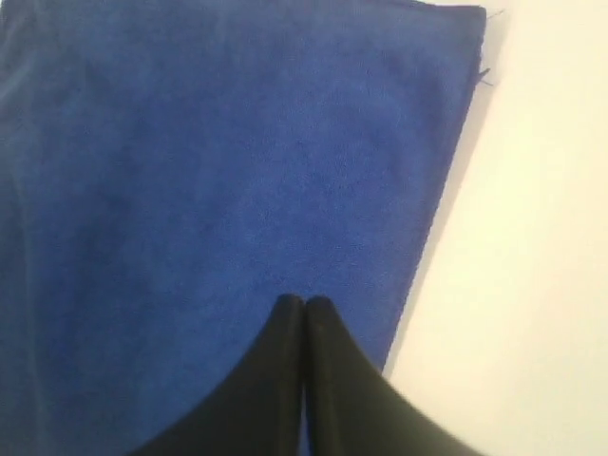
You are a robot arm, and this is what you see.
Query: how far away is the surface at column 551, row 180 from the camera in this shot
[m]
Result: Approximately 0.228 m
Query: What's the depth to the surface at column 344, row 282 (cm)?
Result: Approximately 23.5 cm
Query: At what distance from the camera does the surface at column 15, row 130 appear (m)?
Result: Approximately 0.287 m
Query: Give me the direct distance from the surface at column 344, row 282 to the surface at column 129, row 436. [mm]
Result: Approximately 141 mm
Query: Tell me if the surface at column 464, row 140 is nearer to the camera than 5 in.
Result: No
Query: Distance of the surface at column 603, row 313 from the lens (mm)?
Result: Approximately 219 mm
